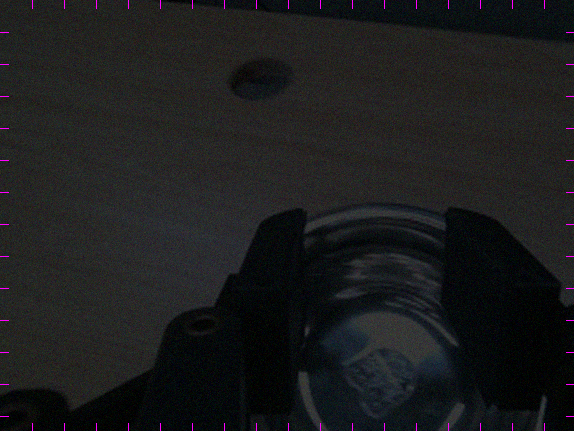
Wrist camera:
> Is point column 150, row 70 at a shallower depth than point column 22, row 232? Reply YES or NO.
NO
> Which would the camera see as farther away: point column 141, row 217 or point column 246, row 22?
Point column 246, row 22
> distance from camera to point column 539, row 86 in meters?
Around 0.310 m
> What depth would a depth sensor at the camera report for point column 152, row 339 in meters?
Around 0.250 m
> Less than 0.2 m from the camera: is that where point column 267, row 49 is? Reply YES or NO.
NO
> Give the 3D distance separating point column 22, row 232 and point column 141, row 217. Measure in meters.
Around 0.076 m
